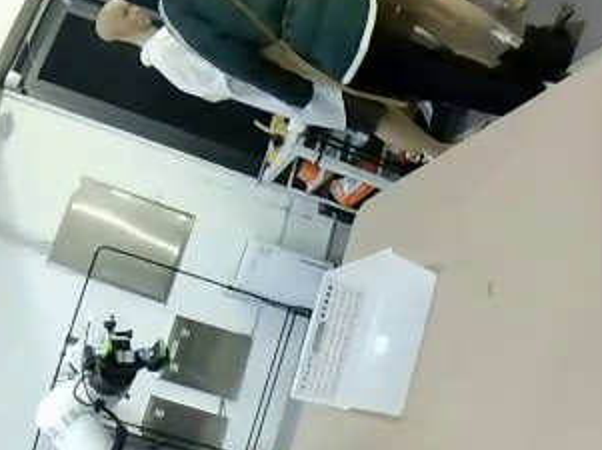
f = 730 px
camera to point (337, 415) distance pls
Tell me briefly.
The range from the camera to point (337, 415) is 107.9 centimeters.
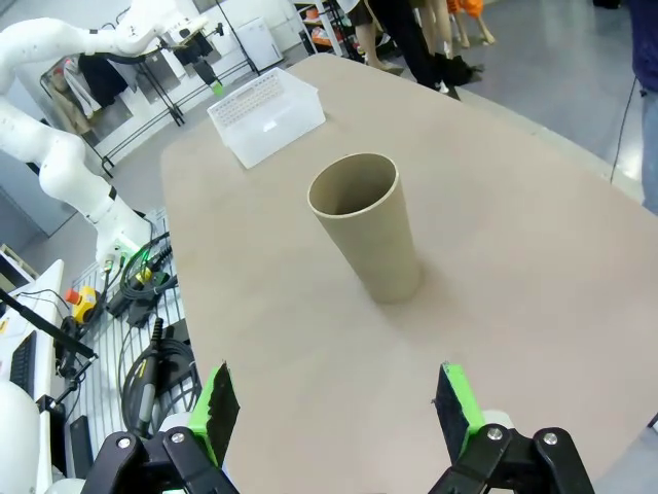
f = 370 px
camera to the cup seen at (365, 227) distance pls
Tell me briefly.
The range from the camera to the cup seen at (365, 227) is 31.4 centimeters.
